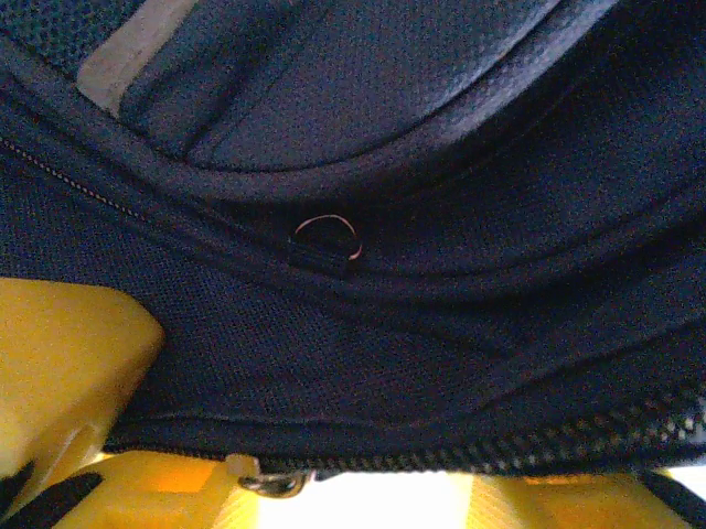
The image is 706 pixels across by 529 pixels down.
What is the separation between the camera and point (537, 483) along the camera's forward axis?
6.1cm

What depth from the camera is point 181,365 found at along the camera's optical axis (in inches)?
3.33

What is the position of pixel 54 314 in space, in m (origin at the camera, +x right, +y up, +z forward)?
(-0.049, -0.008, 0.072)

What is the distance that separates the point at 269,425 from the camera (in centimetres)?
7.8

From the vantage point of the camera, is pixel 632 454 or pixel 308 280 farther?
pixel 308 280

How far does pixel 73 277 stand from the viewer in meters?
0.092

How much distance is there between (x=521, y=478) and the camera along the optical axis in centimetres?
6.0

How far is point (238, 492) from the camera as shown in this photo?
6.0cm

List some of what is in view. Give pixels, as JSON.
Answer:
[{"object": "small metal ring", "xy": [324, 238]}]

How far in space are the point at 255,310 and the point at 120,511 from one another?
0.127 feet

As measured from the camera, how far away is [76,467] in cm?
6.5

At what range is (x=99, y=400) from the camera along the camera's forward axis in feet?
0.210

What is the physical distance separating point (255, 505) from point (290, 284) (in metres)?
0.037

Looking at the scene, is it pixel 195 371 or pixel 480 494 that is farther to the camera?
pixel 195 371

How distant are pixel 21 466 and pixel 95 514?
0.011 metres

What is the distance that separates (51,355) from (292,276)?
1.57 inches

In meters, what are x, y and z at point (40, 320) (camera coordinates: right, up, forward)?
(-0.050, -0.008, 0.069)
